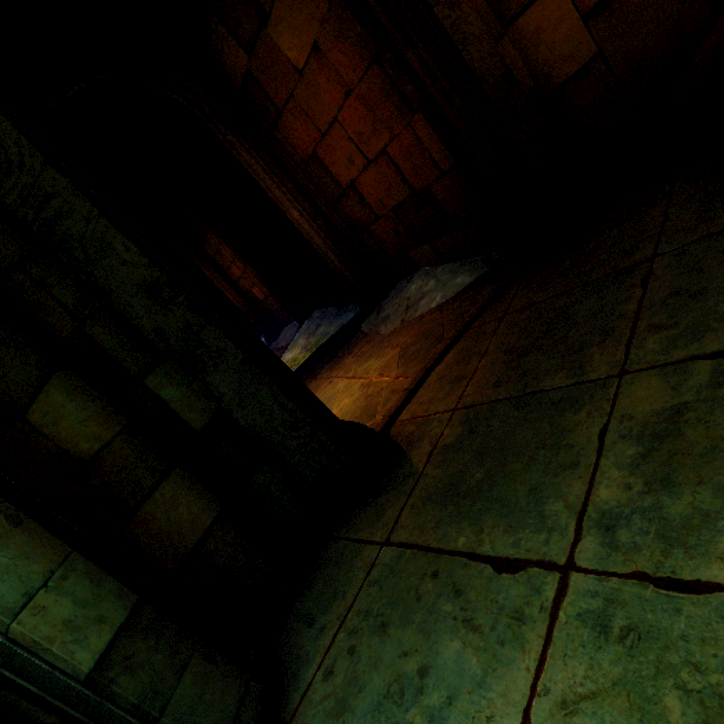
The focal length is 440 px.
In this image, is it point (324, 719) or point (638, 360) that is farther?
point (638, 360)

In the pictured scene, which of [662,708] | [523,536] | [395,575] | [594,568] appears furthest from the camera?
[395,575]

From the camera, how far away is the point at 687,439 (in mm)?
1847

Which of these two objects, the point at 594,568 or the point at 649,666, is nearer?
the point at 649,666

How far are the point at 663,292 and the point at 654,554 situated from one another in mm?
1691

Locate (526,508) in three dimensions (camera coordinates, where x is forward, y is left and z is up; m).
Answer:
(2.10, -0.77, -0.70)

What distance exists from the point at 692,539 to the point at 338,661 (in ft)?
5.34

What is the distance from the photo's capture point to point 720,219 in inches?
114

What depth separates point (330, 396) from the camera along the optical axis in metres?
5.79

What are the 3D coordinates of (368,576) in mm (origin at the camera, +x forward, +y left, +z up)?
(2448, -35, -1231)

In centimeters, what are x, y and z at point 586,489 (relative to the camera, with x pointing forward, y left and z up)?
(197, -97, -56)

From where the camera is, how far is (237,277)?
42.4ft

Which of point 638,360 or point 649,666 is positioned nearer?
point 649,666

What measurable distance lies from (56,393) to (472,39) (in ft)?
13.2

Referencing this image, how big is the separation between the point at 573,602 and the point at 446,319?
144 inches

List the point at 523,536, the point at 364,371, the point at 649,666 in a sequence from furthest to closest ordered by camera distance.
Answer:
the point at 364,371, the point at 523,536, the point at 649,666

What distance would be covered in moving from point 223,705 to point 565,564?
168 cm

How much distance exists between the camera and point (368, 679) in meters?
1.91

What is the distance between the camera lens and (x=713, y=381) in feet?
6.52

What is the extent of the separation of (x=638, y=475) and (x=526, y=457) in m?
0.57

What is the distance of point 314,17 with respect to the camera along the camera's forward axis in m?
4.66

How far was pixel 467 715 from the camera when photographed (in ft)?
5.01

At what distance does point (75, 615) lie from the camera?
169cm
